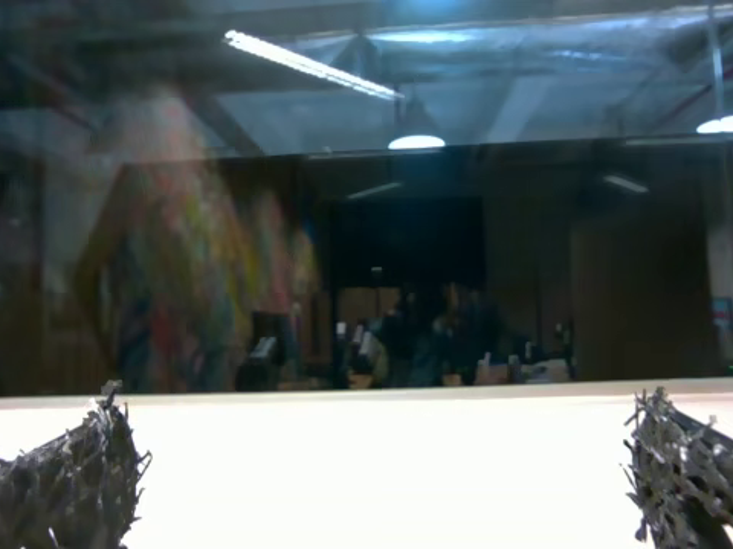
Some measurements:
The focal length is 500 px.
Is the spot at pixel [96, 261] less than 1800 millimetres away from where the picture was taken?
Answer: Yes
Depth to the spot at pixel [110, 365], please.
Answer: Approx. 922 millimetres
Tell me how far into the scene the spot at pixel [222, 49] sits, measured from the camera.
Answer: Approx. 956 millimetres
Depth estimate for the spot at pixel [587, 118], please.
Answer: Approx. 880 millimetres
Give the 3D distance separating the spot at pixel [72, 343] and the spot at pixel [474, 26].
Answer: Approx. 959 millimetres
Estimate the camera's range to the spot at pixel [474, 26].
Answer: Approx. 923 millimetres
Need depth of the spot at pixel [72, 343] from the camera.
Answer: Approx. 929 millimetres
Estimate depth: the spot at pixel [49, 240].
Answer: Approx. 948 millimetres
